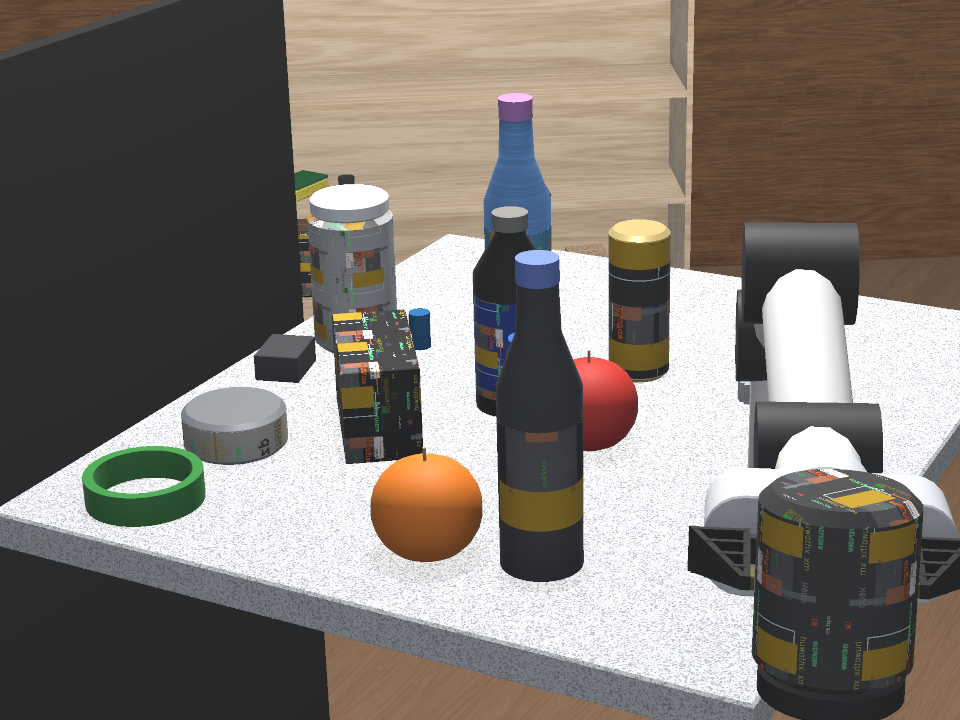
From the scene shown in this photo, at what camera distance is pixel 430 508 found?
1.347 meters

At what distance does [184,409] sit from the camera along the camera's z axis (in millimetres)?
1567

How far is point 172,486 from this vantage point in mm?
1459

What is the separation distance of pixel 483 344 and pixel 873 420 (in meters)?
0.542

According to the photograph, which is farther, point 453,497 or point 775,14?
point 775,14

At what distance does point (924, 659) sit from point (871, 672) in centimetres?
211.6

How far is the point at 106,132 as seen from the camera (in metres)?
1.846

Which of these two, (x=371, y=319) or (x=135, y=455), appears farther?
(x=371, y=319)

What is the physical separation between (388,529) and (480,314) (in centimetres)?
29.1

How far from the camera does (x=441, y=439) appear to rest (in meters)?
1.582

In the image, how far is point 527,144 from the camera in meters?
1.685

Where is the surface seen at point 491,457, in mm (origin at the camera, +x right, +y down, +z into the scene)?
(9, 78, 1548)

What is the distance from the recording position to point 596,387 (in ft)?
4.968

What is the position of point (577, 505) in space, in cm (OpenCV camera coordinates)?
(6.8, 10.2, 134.9)

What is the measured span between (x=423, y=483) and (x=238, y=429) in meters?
0.238

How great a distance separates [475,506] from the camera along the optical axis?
4.486 feet

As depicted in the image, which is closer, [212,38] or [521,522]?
[521,522]
